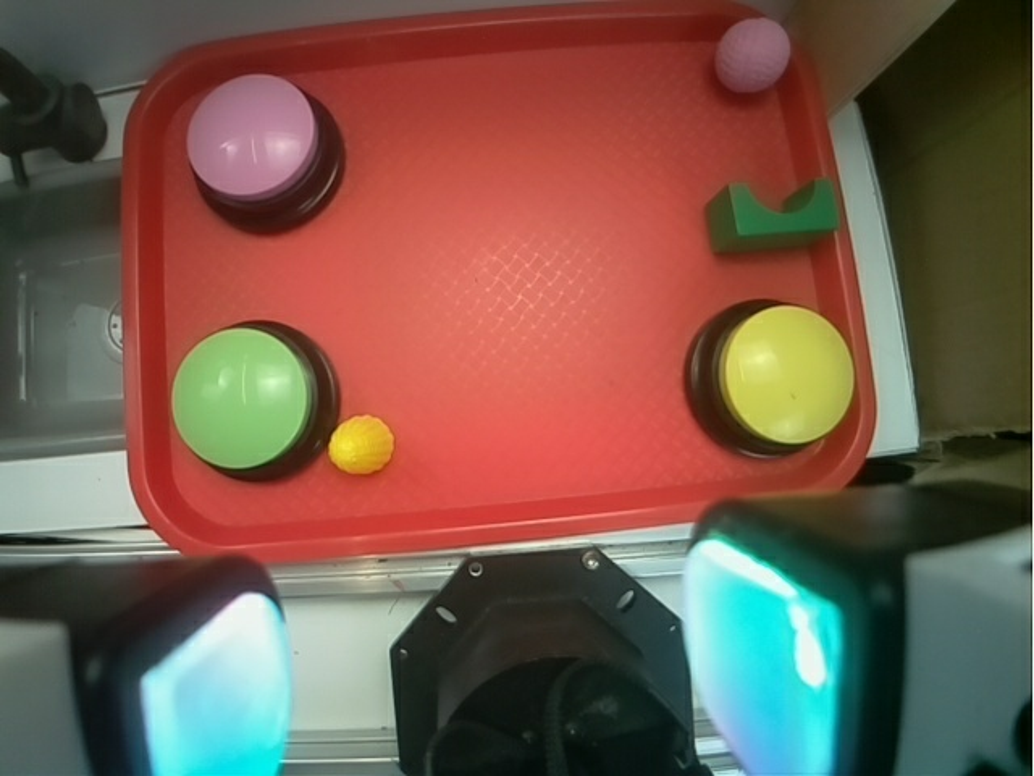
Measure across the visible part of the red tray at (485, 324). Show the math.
True size ≈ 42.2 cm
Edges: (124, 311), (849, 243)
Size in pixels = √((849 - 124)² + (311 - 243)²) = 728 px
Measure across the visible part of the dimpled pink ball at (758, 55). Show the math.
True size ≈ 4.2 cm
Edges: (714, 55), (790, 55)
Size in pixels = 790 - 714 = 76 px
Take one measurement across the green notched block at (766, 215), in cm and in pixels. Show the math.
True size ≈ 7.1 cm
Edges: (706, 219), (838, 212)
Size in pixels = √((838 - 706)² + (219 - 212)²) = 132 px
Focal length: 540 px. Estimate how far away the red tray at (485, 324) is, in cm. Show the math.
Distance from the camera = focal length · true size / size in pixels = 540 · 42.2 / 728 = 31.3 cm
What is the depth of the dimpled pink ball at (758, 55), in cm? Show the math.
Distance from the camera = focal length · true size / size in pixels = 540 · 4.2 / 76 = 29.8 cm
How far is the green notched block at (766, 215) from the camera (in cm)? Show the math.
Distance from the camera = focal length · true size / size in pixels = 540 · 7.1 / 132 = 29.0 cm
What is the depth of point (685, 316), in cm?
31.1
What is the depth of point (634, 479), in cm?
30.3
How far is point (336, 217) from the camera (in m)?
0.309
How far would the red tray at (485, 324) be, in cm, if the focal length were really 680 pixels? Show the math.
Distance from the camera = focal length · true size / size in pixels = 680 · 42.2 / 728 = 39.4 cm
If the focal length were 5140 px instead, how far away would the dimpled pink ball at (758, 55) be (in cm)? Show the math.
Distance from the camera = focal length · true size / size in pixels = 5140 · 4.2 / 76 = 284.1 cm
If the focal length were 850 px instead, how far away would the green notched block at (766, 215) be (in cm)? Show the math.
Distance from the camera = focal length · true size / size in pixels = 850 · 7.1 / 132 = 45.7 cm
